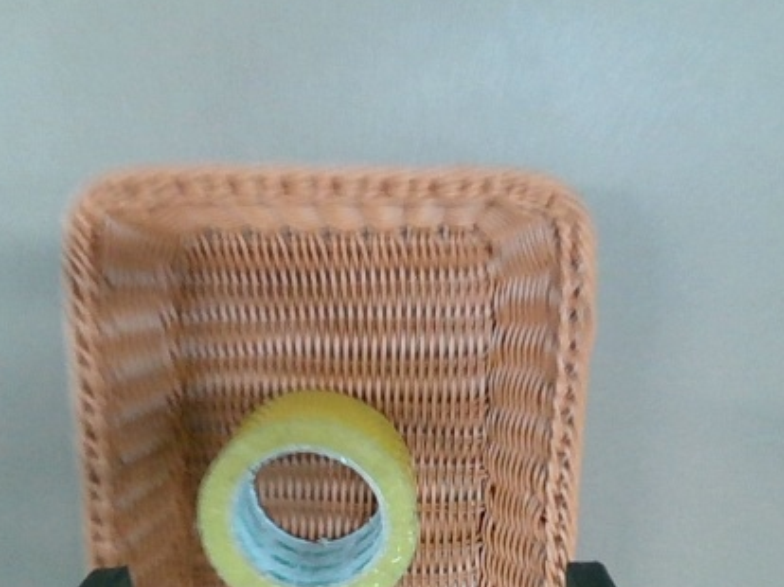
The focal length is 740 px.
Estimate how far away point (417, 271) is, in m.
0.387
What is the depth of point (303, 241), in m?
0.384
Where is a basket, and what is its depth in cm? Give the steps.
Pixel: (428, 296)
Edges: (82, 464), (576, 464)
Size in pixels = 576 - 82 = 494 px
Physical size ≈ 23.9 cm
Distance = focal length · physical size / size in pixels = 740 · 23.9 / 494 = 35.8 cm
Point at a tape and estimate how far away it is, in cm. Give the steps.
Pixel: (303, 580)
Edges: (229, 443), (402, 573)
Size in pixels = √((402 - 229)² + (573 - 443)²) = 216 px
Physical size ≈ 11.0 cm
Distance = focal length · physical size / size in pixels = 740 · 11.0 / 216 = 37.7 cm
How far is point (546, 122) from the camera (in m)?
0.373
